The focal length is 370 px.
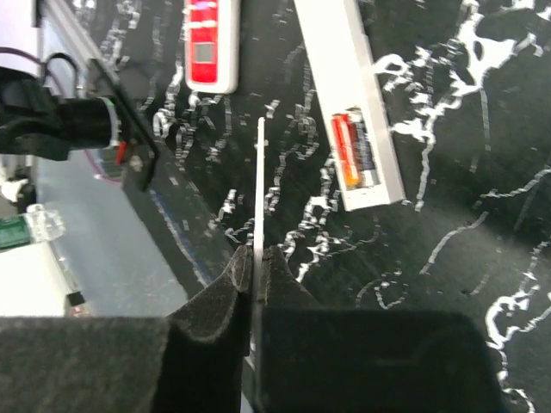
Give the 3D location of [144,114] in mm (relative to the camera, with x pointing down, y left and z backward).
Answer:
(-107, 152, -433)

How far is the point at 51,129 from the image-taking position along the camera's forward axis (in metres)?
0.396

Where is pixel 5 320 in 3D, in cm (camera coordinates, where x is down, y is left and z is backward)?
(1.0, 2.4, -3.3)

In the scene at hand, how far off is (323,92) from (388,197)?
0.242 feet

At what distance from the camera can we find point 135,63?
1.397ft

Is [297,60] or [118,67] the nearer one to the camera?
[297,60]

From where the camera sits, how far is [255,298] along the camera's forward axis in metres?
0.091

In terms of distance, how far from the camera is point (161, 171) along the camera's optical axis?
431 mm

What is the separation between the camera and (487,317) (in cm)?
20.2

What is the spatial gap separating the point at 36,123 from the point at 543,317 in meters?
0.450

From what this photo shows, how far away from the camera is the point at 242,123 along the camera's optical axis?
0.315 metres

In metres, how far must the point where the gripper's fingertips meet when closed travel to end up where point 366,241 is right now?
0.120

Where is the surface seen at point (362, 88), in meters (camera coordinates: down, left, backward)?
(-0.066, -0.048, -0.208)

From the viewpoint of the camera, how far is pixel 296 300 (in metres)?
0.086

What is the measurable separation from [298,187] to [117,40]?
32.1cm

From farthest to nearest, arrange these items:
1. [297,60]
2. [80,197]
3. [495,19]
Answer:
[80,197] → [297,60] → [495,19]

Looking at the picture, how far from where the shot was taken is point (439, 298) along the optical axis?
21.9cm

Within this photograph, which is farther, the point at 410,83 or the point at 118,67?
the point at 118,67

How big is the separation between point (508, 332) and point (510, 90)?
125 millimetres

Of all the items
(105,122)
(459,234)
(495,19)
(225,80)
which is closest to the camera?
(495,19)

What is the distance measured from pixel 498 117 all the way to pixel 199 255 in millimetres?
309

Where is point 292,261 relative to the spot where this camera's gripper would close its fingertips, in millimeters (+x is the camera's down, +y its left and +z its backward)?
(26, -20, -154)

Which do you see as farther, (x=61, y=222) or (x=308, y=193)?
(x=61, y=222)

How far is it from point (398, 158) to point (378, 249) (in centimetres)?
6.1

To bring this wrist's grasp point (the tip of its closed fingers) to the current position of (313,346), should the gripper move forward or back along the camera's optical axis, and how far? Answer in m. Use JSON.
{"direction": "back", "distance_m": 0.118}

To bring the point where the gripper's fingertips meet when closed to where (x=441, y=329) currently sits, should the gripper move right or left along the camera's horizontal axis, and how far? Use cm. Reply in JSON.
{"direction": "right", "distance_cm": 2.1}

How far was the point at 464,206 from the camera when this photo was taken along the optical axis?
0.200 m
